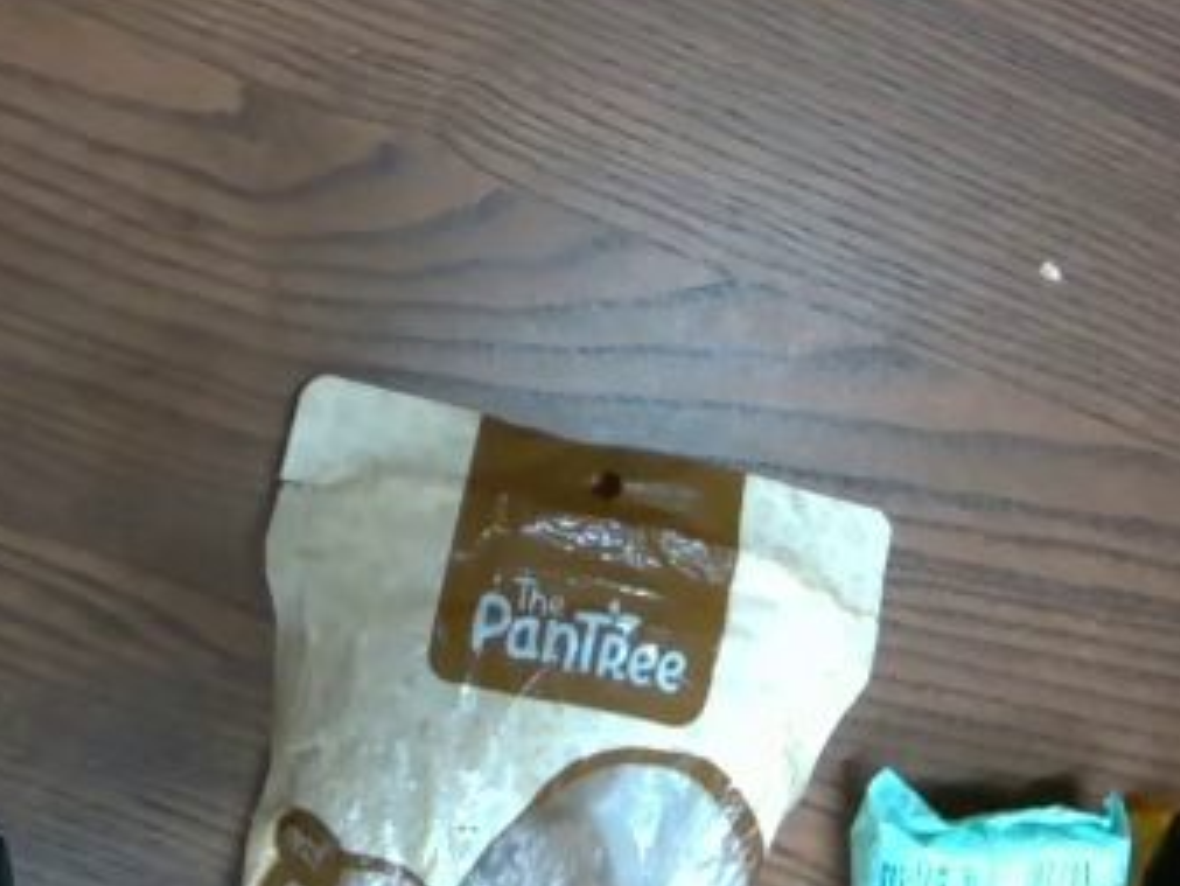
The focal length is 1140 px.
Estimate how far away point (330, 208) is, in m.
0.285
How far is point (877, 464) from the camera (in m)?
0.308
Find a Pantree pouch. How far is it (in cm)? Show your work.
Location: (579, 614)
Edge pixels: (275, 743), (767, 836)
Apparent size = √((767 − 275)² + (836 − 743)²) = 501 px
Real size ≈ 12.6 cm
Distance = focal length × real size ÷ apparent size = 1140 × 12.6 ÷ 501 = 28.7 cm
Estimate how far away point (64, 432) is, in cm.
28.1
